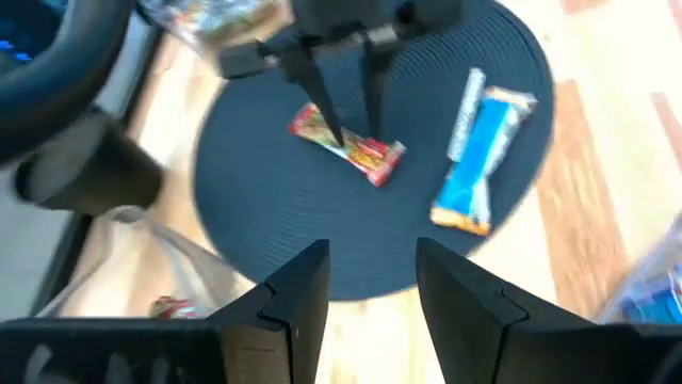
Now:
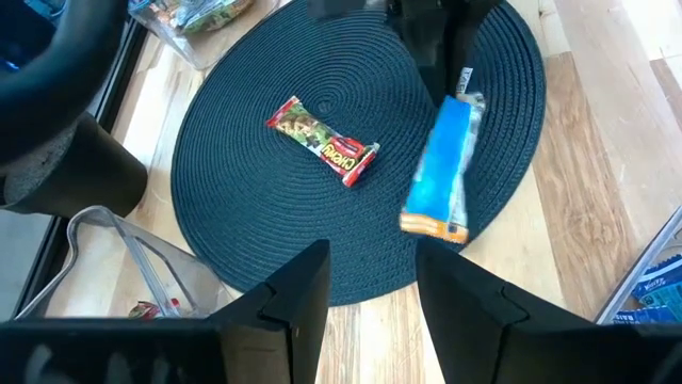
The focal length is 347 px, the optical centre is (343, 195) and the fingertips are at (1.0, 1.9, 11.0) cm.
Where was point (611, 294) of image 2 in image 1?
[603, 308]
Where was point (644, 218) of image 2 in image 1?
[637, 238]
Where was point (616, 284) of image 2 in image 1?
[608, 299]
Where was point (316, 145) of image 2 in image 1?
[340, 148]
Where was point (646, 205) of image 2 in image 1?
[640, 226]
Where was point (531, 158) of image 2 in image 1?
[534, 175]
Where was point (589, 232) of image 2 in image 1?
[585, 248]
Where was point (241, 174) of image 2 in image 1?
[262, 176]
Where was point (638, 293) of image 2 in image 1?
[628, 309]
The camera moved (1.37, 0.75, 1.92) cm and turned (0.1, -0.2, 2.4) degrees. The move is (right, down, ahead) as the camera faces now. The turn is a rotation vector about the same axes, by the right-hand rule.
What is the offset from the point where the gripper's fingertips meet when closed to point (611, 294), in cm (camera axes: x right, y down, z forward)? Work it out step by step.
Same point in image 1: (603, 308)
Lens distortion: small
With the camera's turn undone = (603, 308) rotated by (-0.1, 0.2, -2.4) degrees = (610, 298)
Disparity in y = 298 − 294 = 4 px, too small to triangulate
Depth by eye ≈ 20.5 cm
Right of the camera ≈ 16.1 cm
Down from the camera ≈ 6.0 cm
From the fingertips = (right, down, depth) − fingertips = (16.1, 6.0, 20.5) − (1.0, 1.9, 11.0) = (15.1, 4.1, 9.5) cm
Between the fingers? no
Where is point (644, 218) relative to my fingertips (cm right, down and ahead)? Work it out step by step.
Same point in image 1: (637, 238)
Lens distortion: small
With the camera's turn undone = (637, 238) rotated by (-0.1, 0.2, -2.4) degrees = (641, 226)
Disparity in y = 226 − 218 = 8 px, too small to triangulate
Depth by eye ≈ 21.5 cm
Right of the camera ≈ 19.0 cm
Down from the camera ≈ 1.4 cm
From the fingertips = (right, down, depth) − fingertips = (19.0, 1.4, 21.5) − (1.0, 1.9, 11.0) = (18.0, -0.5, 10.5) cm
Between the fingers? no
